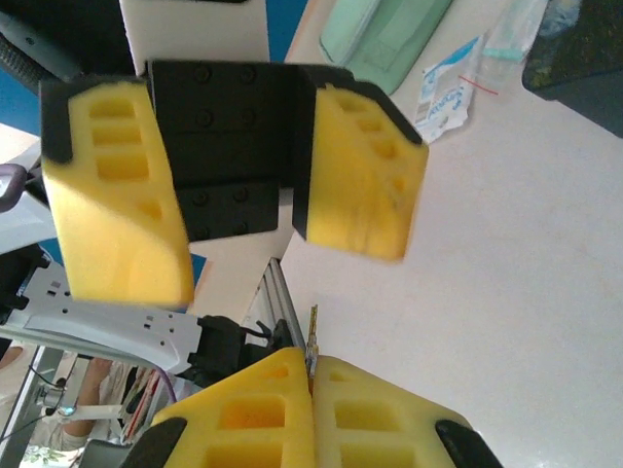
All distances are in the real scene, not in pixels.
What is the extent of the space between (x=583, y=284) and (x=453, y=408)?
0.121m

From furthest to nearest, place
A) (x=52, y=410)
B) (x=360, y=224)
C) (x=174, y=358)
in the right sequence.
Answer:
(x=52, y=410) → (x=174, y=358) → (x=360, y=224)

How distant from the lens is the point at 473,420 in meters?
0.265

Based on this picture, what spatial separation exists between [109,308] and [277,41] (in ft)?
1.698

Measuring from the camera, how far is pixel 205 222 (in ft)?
0.512

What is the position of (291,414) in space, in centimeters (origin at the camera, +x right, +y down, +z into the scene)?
(-0.3, 2.9, 6.6)

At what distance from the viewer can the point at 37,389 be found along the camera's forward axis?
872 millimetres

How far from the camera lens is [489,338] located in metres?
0.273

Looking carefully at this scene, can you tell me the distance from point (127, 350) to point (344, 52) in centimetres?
45.1

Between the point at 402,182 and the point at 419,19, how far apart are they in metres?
0.461

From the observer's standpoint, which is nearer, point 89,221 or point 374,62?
point 89,221

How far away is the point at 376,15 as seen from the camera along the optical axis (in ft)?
1.573

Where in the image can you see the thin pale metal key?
[312, 336]

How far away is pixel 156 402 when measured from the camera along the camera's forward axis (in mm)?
930

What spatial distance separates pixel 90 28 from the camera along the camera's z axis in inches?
6.72

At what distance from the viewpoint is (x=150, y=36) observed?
0.127 metres

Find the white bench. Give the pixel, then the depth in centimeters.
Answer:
(515,241), 28.0 centimeters

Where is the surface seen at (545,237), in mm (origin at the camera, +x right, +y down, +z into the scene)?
(150, 2, 259)

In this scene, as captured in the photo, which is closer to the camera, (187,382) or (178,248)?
(178,248)
